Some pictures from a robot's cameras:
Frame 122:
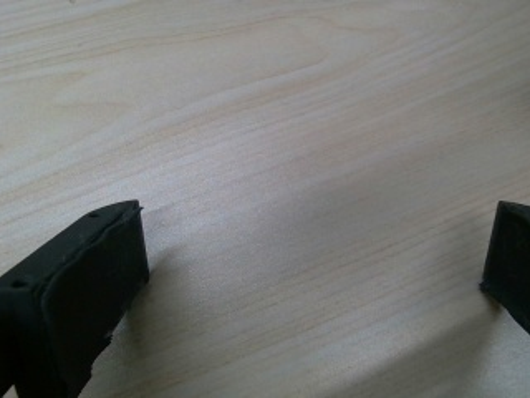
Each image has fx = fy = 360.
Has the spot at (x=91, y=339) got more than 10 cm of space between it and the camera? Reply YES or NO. NO
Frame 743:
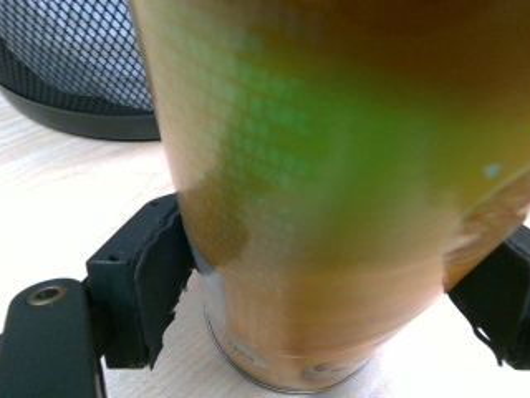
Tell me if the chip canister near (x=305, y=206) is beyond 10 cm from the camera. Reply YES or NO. NO
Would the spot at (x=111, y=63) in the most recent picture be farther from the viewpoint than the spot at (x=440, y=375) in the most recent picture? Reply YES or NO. YES
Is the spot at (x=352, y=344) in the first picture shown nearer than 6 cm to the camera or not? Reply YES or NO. NO
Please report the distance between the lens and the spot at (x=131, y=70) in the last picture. Along the camera's viewing axis, the spot at (x=131, y=70) in the last picture is 15.4 cm out.
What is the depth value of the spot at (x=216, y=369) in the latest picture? Looking through the camera, the spot at (x=216, y=369) in the latest picture is about 12.5 cm away.
